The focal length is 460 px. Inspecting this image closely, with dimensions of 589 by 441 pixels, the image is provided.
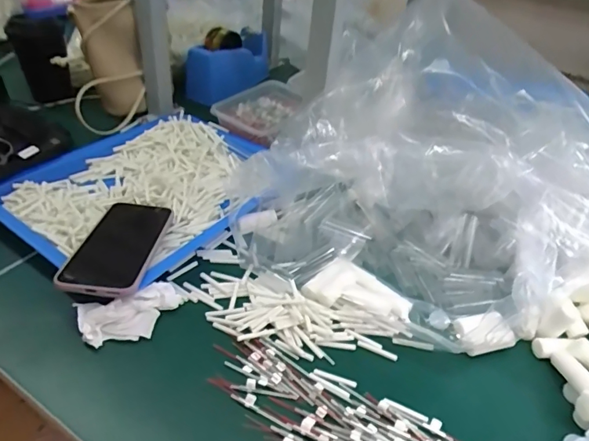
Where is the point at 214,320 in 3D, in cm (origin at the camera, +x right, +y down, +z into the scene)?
(-7.9, 9.8, 44.8)

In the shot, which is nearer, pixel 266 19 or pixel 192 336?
pixel 192 336

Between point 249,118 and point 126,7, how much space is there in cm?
21.1

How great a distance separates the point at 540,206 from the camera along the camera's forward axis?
43.1 centimetres

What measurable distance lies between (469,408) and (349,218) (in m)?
0.249

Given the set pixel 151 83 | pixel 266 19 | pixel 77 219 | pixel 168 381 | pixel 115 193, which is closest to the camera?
pixel 168 381

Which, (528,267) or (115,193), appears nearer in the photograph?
(528,267)

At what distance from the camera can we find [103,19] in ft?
1.861

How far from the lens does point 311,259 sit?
500 millimetres

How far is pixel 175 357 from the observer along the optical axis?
1.348 ft

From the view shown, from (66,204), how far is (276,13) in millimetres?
540

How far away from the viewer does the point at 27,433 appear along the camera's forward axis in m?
1.025

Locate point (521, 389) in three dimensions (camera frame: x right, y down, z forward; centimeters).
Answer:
(21.4, 16.0, 43.2)

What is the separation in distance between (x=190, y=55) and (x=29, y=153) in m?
0.284

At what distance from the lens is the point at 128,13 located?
604 millimetres

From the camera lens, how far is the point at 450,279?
506 mm

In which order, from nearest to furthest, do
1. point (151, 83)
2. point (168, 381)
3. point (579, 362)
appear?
point (168, 381) < point (579, 362) < point (151, 83)

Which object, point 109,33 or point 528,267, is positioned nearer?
point 528,267

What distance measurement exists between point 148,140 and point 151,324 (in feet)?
0.950

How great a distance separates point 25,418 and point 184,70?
87.1cm

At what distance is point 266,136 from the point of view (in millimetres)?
638

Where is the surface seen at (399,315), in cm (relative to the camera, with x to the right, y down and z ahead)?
(10.9, 9.8, 47.2)

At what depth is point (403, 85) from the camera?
0.583m
